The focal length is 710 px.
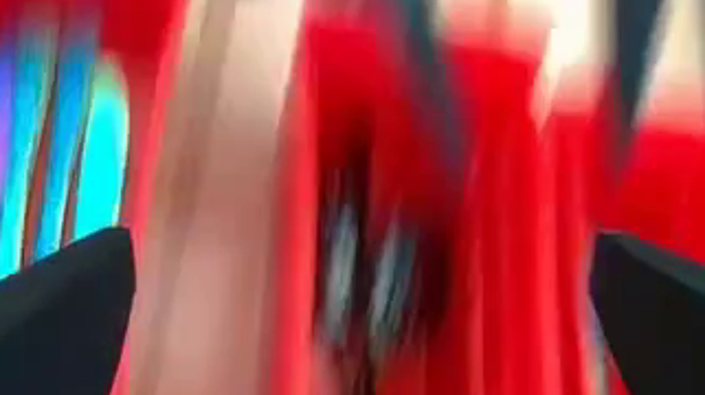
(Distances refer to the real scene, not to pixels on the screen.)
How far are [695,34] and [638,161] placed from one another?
0.603 ft

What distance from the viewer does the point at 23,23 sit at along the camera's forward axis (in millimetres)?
325

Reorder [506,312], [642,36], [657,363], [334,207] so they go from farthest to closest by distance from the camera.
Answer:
[334,207] > [506,312] > [642,36] > [657,363]

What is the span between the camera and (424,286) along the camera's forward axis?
13.49 inches

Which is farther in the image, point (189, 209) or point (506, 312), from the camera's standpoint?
point (189, 209)

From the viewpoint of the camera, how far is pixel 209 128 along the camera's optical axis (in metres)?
0.352

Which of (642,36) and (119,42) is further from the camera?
(119,42)

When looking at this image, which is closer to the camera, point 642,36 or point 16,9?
point 642,36

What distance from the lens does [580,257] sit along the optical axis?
279 millimetres

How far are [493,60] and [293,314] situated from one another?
13.2 centimetres

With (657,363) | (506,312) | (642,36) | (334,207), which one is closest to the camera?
(657,363)

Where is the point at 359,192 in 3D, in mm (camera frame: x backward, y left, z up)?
(-335, -2, 3)

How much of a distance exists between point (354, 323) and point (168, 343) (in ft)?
0.277

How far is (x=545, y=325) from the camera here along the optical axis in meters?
0.267

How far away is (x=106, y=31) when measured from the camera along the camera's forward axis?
13.11 inches

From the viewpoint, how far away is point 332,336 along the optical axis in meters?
0.333

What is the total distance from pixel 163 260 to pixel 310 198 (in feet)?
0.362

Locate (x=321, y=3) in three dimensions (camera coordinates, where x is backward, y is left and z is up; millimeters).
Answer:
(-271, 12, 75)

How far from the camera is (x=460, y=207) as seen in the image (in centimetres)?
33.3

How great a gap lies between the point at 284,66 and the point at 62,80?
11.2cm

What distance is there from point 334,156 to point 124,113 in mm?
104

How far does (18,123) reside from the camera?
0.315 meters

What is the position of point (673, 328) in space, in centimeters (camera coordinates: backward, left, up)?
(-9.2, -3.9, -1.6)
